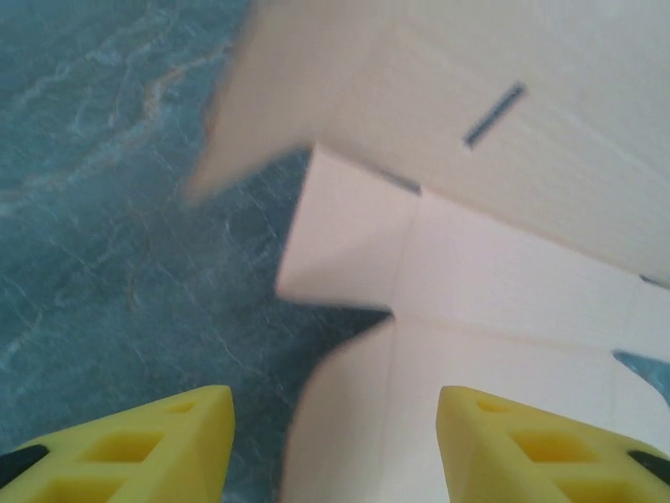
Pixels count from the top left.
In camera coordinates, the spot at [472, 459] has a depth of 0.073 m.
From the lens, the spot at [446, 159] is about 0.120 m away.
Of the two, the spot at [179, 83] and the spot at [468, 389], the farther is the spot at [179, 83].
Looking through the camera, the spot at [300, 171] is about 0.191 m away.
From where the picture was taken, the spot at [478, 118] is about 0.110 m away.
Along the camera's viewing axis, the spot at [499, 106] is 0.108 m out.
